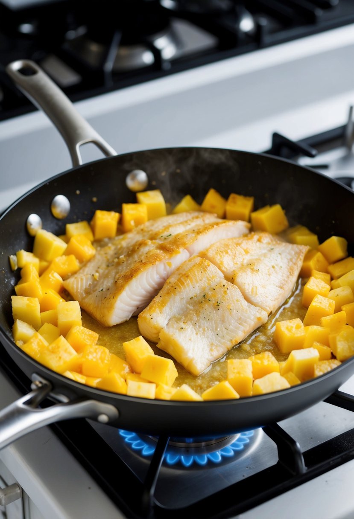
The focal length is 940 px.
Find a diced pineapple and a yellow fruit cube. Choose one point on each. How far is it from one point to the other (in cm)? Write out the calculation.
Diced pineapple: at (269, 219), depth ≈ 84.3 cm
Yellow fruit cube: at (59, 357), depth ≈ 67.6 cm
Offset across the image ≈ 19.9 cm
Depth offset = 84.3 - 67.6 = 16.7 cm
Total distance = √(offset across the image² + depth offset²) = √(19.9² + 16.7²) = 26.0 cm
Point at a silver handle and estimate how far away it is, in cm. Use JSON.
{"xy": [56, 108], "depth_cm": 83.1}
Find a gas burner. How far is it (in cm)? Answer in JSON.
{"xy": [194, 448], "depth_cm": 66.9}
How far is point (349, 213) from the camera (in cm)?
80.5
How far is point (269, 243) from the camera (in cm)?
81.0
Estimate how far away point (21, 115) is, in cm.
94.7
